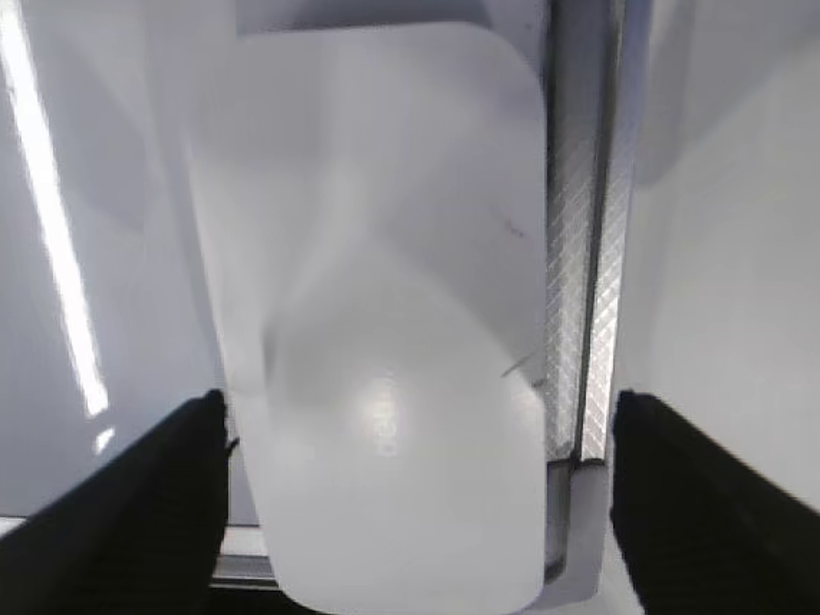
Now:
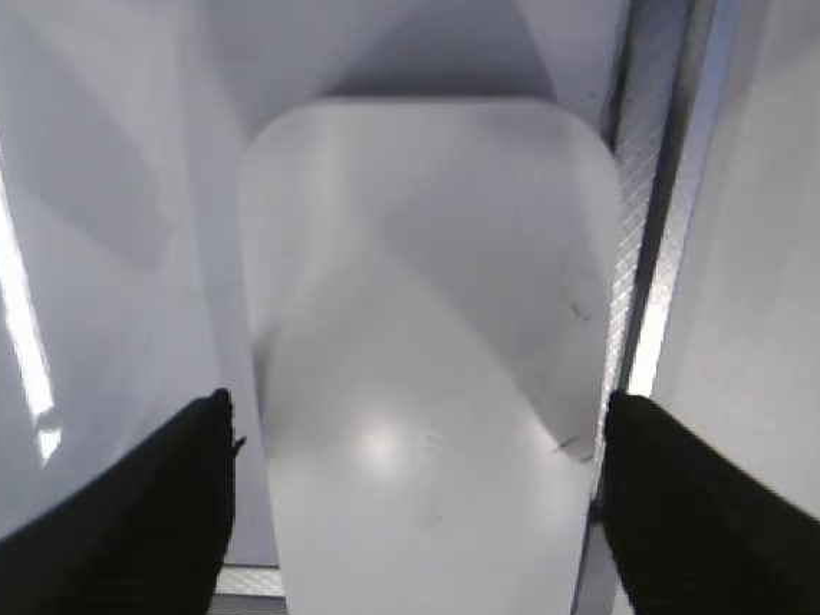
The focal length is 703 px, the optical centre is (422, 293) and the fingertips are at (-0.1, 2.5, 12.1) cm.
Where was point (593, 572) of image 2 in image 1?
[581, 528]
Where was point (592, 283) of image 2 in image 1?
[526, 204]
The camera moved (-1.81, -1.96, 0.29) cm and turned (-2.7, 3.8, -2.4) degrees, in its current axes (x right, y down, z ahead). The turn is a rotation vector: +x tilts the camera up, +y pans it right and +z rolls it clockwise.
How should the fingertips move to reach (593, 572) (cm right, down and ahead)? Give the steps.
Same point in image 1: (581, 528)
Lens distortion: small
Without the rotation = (581, 528) rotated by (2.7, -3.8, 2.4) degrees = (522, 494)
Parallax in y = 494 - 572 = -78 px
Pixels from centre = 494 - 293 = 201 px
Depth = (focal length * move down - pixels from centre * move ahead) / parallax = (703 * (-1.96) - 201 * 0.29) / (-78) = (-1377.88 - 58.29) / (-78) = -1436.17 / (-78) = 18.4 cm
Right of the camera = (x - centre x) * depth / focal length = (593 - 422) * 18.4 / 703 = 4.5 cm
Down from the camera = (y - centre y) * depth / focal length = (572 - 293) * 18.4 / 703 = 7.3 cm
Offset = (right, down, depth) - fingertips = (4.5, 7.3, 18.4) - (-0.1, 2.5, 12.1) = (4.6, 4.8, 6.3) cm
Would closing now pinch that exact spot? no
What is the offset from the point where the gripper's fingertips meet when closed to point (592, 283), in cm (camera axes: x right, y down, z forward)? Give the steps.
Same point in image 1: (526, 204)
Lens distortion: small
Without the rotation = (526, 204) rotated by (2.7, -3.8, 2.4) degrees = (484, 174)
Parallax in y = 174 - 283 = -109 px
Pixels from centre = 174 - 293 = -119 px
Depth = (focal length * move down - pixels from centre * move ahead) / parallax = (703 * (-1.96) - (-119) * 0.29) / (-109) = (-1377.88 - (-34.51)) / (-109) = -1343.37 / (-109) = 12.3 cm
Right of the camera = (x - centre x) * depth / focal length = (592 - 422) * 12.3 / 703 = 3.0 cm
Down from the camera = (y - centre y) * depth / focal length = (283 - 293) * 12.3 / 703 = -0.2 cm
Offset = (right, down, depth) - fingertips = (3.0, -0.2, 12.3) - (-0.1, 2.5, 12.1) = (3.1, -2.7, 0.2) cm
Would closing now pinch that exact spot? no
